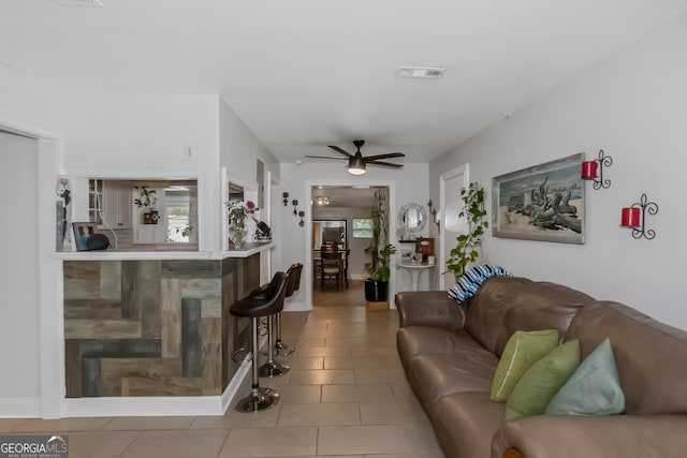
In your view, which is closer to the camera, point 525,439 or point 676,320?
point 525,439

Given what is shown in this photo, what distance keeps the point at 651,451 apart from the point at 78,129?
3.61 metres

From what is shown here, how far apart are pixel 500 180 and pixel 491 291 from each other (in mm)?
1172

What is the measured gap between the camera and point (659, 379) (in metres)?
1.33

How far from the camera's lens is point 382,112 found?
3.18 metres

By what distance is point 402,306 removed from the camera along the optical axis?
328cm

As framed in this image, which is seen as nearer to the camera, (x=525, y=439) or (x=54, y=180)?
(x=525, y=439)

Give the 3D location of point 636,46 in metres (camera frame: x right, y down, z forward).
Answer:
(1.60, -1.00, 1.93)

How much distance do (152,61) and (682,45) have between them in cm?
286

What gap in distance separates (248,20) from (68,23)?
0.92 meters

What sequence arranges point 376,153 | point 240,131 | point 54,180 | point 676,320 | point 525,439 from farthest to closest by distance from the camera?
point 376,153
point 240,131
point 54,180
point 676,320
point 525,439

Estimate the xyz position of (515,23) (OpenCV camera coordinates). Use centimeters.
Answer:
(87, -104, 177)

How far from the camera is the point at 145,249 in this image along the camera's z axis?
2727mm

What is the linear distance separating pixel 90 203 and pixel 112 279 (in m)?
0.77

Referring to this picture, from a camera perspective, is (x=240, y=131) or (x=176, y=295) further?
(x=240, y=131)

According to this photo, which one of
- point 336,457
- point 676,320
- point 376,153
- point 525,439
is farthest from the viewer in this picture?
point 376,153

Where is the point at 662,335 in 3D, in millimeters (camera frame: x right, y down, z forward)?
(1340, 446, 1479)

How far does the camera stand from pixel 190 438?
235 cm

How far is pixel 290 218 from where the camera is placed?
5719 mm

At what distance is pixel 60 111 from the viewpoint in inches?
104

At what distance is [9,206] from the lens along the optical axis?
8.50 feet

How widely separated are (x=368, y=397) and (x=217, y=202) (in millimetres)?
1974

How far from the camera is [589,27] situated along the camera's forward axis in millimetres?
1818
